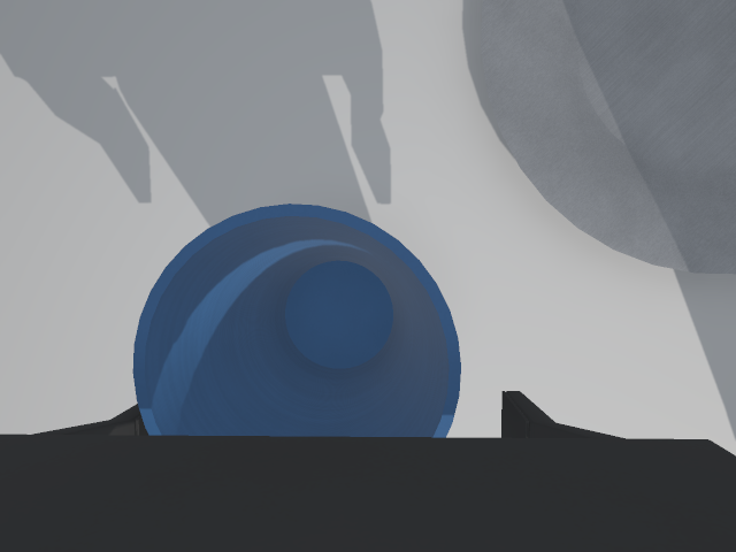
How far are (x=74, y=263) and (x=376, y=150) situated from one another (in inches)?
6.26

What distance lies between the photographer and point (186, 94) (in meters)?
0.233

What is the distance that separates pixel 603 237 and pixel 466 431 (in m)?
0.110

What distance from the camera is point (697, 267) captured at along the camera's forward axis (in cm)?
21.3

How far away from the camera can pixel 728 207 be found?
0.707 feet

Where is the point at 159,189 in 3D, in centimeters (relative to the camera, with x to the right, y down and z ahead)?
(-10.2, -4.2, 23.6)

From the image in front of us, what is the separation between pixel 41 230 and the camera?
0.239m

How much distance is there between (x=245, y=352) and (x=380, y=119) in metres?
0.125

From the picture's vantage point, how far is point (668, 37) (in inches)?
8.63

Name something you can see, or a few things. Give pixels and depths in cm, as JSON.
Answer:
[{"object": "plate", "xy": [623, 119], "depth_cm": 22.2}, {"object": "cup", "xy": [297, 332], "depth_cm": 23.2}]

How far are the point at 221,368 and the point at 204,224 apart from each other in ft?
0.319

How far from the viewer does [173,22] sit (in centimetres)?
23.2

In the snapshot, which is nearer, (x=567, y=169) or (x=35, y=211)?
(x=567, y=169)

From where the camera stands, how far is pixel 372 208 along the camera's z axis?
0.232 m

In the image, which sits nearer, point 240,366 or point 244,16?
point 240,366

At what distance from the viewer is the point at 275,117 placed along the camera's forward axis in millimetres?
232

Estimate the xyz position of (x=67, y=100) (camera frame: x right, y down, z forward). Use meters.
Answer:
(-0.146, -0.085, 0.236)
